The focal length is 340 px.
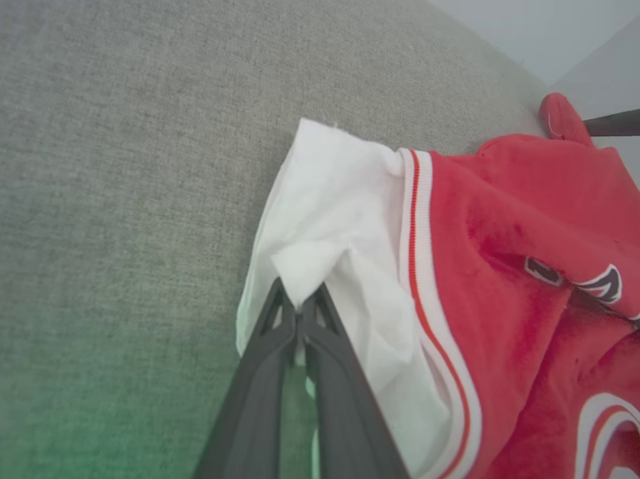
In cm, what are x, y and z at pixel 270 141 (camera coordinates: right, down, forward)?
(-1.9, -3.8, 12.6)

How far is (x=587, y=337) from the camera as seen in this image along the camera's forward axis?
6.48 inches

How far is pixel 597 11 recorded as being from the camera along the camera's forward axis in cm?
52.9

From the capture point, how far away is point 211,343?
0.096m

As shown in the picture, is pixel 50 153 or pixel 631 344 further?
pixel 631 344

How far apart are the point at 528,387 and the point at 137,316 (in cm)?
14.2

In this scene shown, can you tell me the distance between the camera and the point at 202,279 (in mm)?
100

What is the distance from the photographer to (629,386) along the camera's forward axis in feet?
0.566

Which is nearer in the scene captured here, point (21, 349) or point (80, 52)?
point (21, 349)

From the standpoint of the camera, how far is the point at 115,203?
3.73 inches

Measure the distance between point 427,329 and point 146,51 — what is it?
0.465 ft

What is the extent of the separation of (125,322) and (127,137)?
58 millimetres

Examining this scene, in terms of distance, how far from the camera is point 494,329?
0.443 ft

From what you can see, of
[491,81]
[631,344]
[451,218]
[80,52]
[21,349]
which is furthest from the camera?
[491,81]

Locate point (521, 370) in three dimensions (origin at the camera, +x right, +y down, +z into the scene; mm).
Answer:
(79, 51, 134)

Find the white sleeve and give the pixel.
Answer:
(340, 217)

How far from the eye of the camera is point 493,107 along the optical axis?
0.222 metres
